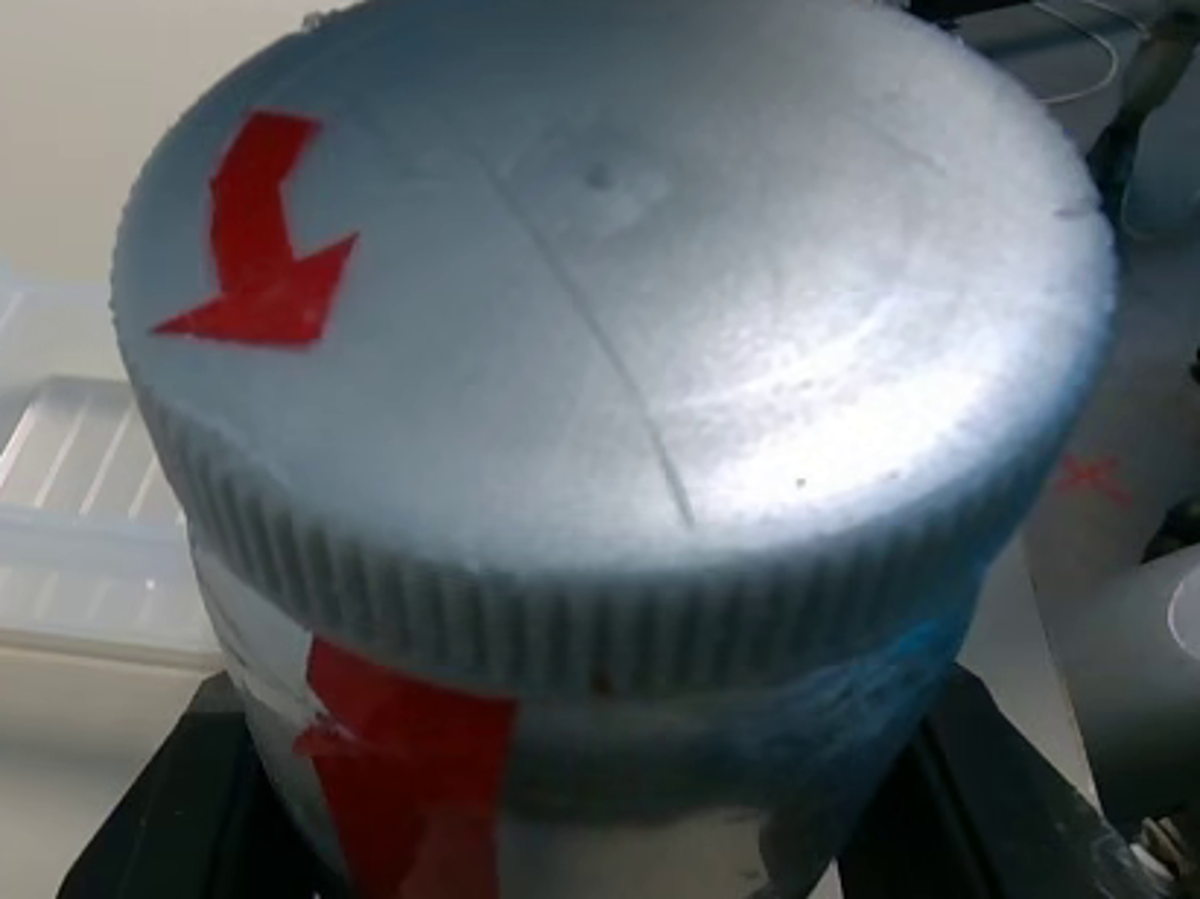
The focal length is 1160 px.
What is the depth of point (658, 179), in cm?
6.9
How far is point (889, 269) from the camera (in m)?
0.06
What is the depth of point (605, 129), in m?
0.07
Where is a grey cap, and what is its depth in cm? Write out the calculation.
Pixel: (617, 325)
Edges: (118, 326), (1105, 326)
Size in the image = 1105 - 118 = 987 px
True size ≈ 5.4 cm
Depth = focal length · true size / size in the image = 1160 · 5.4 / 987 = 6.3 cm
